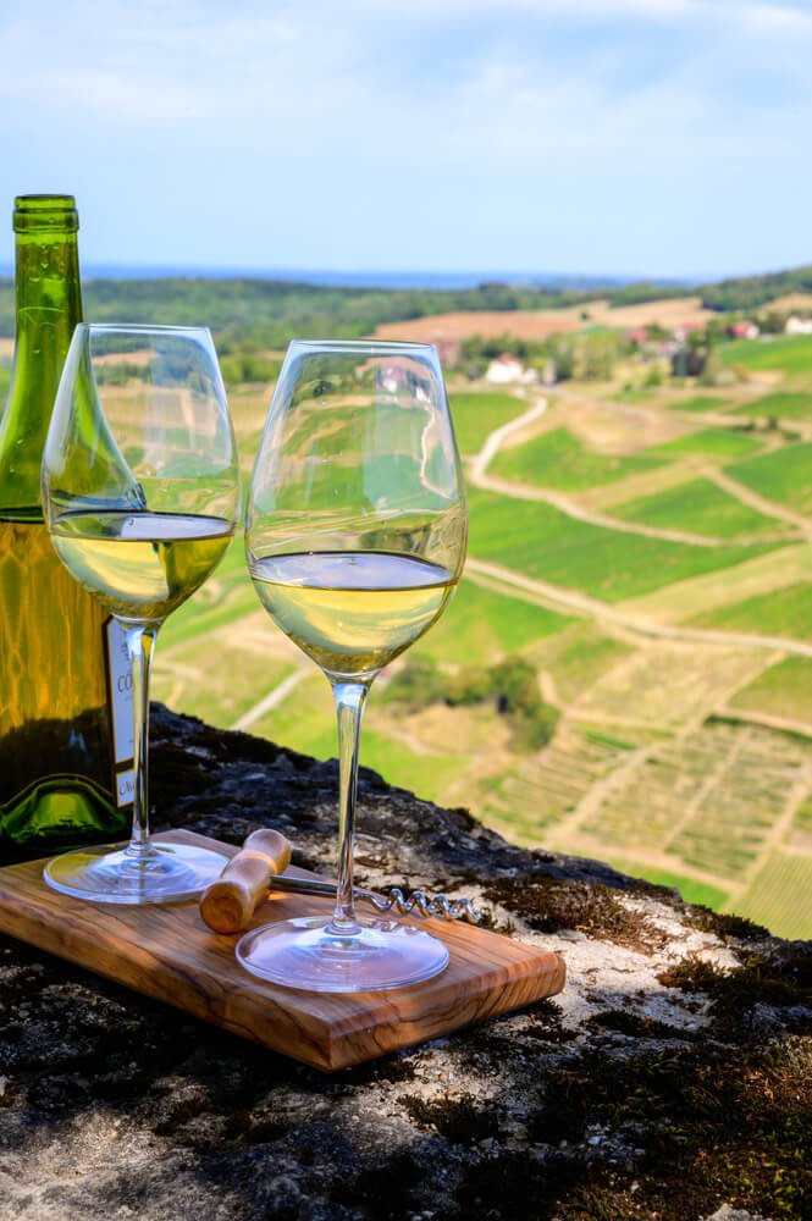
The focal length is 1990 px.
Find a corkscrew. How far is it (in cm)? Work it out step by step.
Pixel: (271, 877)
Endpoints: (215, 882), (484, 911)
Size in pixels = sqrt((484 - 215)**2 + (911 - 882)**2) = 271 px
True size ~ 10.0 cm
Depth = focal length * true size / size in pixels = 1990 * 10.0 / 271 = 73.4 cm
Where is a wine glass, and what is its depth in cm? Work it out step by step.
Pixel: (354, 595)
Endpoints: (340, 990), (364, 341)
Size in pixels = sqrt((364 - 340)**2 + (990 - 341)**2) = 649 px
True size ~ 21.1 cm
Depth = focal length * true size / size in pixels = 1990 * 21.1 / 649 = 64.7 cm
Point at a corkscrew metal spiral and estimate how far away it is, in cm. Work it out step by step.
Pixel: (391, 899)
Endpoints: (271, 882), (486, 913)
Size in pixels = sqrt((486 - 271)**2 + (913 - 882)**2) = 217 px
True size ~ 8.1 cm
Depth = focal length * true size / size in pixels = 1990 * 8.1 / 217 = 74.3 cm
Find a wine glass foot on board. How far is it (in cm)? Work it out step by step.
Pixel: (341, 955)
Endpoints: (238, 952), (446, 957)
Size in pixels = sqrt((446 - 238)**2 + (957 - 952)**2) = 208 px
True size ~ 7.2 cm
Depth = focal length * true size / size in pixels = 1990 * 7.2 / 208 = 68.9 cm
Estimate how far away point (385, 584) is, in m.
0.647
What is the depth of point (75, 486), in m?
0.735
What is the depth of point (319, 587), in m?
0.646
